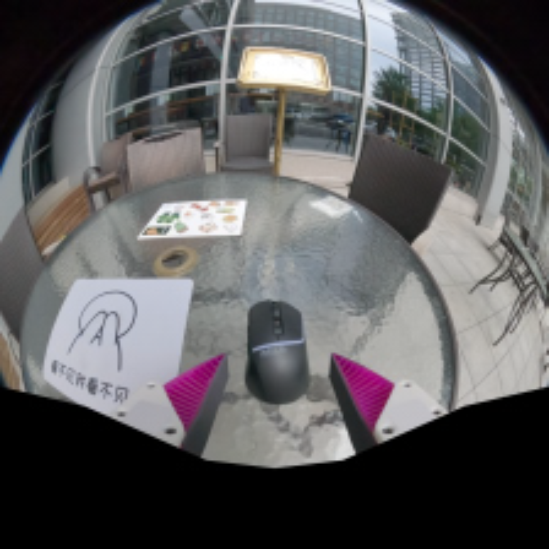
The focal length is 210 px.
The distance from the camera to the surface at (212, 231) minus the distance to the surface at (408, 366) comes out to 174 mm.
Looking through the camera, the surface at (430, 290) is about 299 mm away.
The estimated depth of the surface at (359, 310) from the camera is 271 mm.
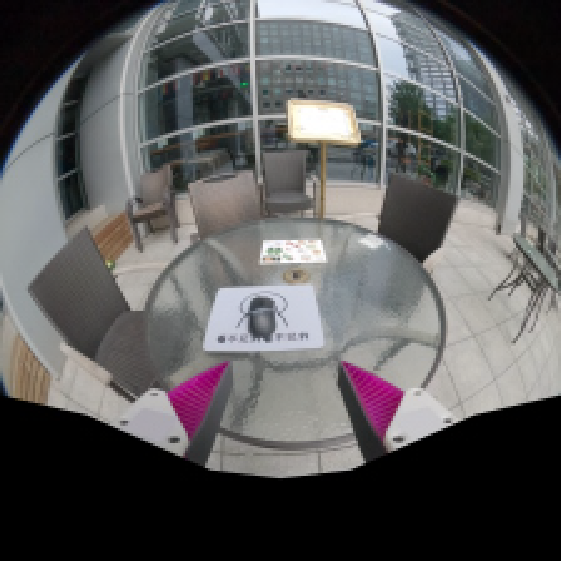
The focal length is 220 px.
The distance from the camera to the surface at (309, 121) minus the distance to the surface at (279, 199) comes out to -1324 mm.
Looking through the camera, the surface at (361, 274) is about 643 mm away.
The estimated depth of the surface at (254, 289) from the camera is 606 mm.
